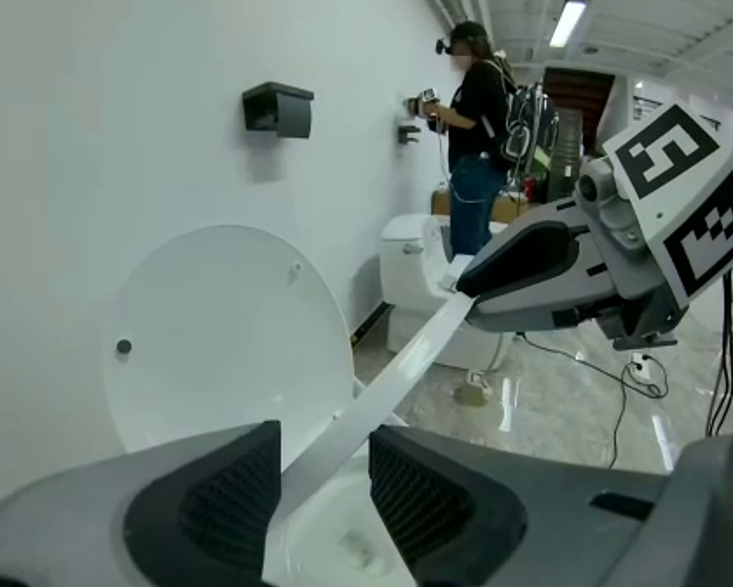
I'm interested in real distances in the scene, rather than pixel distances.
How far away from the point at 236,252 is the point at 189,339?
0.406ft

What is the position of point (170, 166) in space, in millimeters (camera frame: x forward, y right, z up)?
(422, -395, 268)

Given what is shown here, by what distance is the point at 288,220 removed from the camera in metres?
0.78

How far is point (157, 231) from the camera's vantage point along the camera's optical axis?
1.413ft

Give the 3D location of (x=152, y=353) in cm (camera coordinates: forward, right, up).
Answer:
(22.7, -23.0, -6.7)

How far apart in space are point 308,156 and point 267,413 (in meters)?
0.77

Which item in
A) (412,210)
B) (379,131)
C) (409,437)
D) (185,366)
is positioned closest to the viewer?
(409,437)

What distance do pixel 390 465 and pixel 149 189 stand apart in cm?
59.6

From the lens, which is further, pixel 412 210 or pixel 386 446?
pixel 412 210

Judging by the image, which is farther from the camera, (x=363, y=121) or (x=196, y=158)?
(x=363, y=121)

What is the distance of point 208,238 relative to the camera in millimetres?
273

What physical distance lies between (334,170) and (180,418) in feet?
3.06

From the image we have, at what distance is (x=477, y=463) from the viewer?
0.06 meters

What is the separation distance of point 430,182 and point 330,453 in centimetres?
236.3

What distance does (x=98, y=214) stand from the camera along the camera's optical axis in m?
0.32

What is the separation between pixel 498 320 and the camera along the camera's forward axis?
174 mm

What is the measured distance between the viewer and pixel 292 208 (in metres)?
0.78

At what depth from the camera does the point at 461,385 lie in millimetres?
1125

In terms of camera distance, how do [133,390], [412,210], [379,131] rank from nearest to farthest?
[133,390]
[379,131]
[412,210]

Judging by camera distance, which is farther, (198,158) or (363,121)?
(363,121)

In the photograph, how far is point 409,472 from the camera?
72 mm

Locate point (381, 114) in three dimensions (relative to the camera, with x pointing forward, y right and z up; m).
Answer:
(1.195, 0.098, 0.899)

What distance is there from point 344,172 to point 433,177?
1.51 metres
